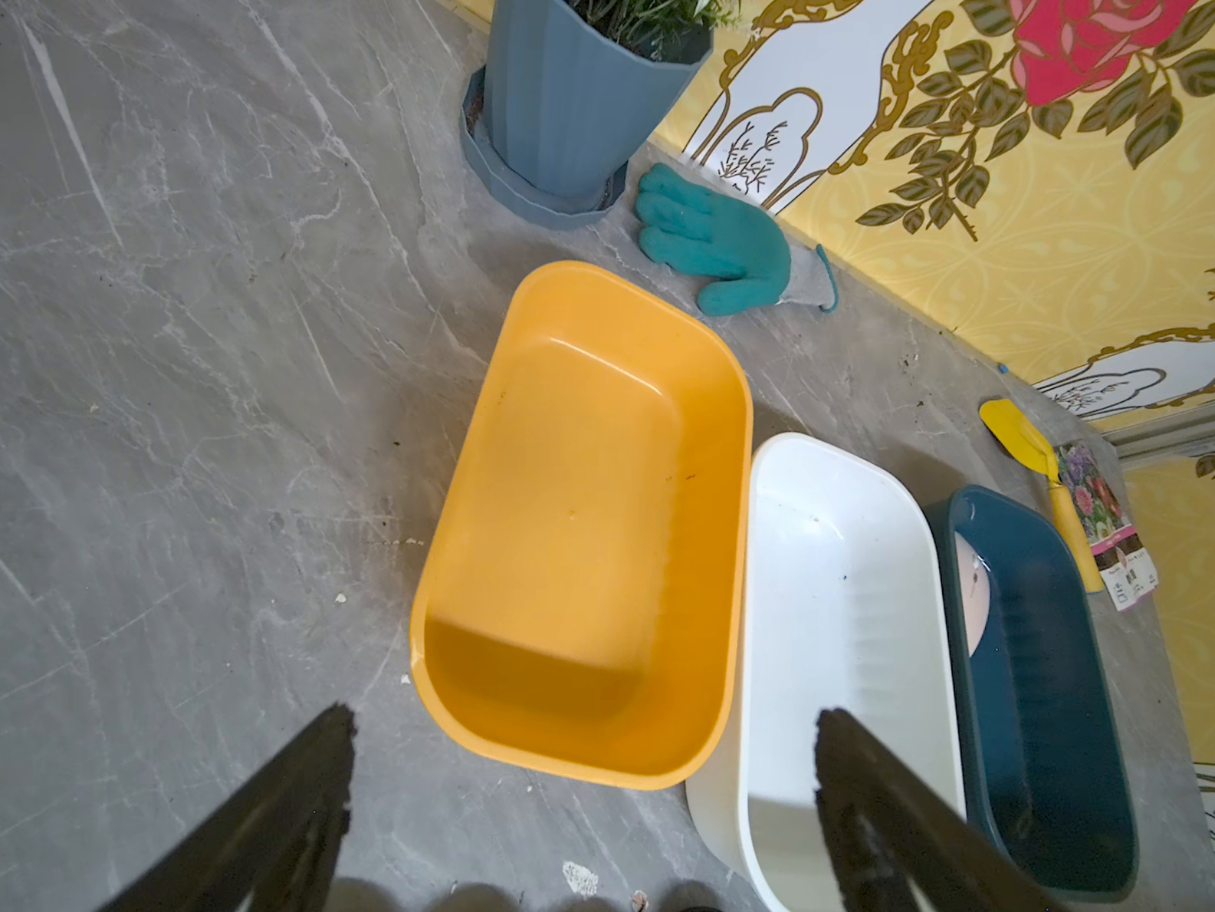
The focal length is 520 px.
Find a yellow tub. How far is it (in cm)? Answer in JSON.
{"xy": [575, 621], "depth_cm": 30.0}
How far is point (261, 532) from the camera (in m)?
0.251
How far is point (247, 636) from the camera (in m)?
0.237
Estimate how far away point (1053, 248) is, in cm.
51.2
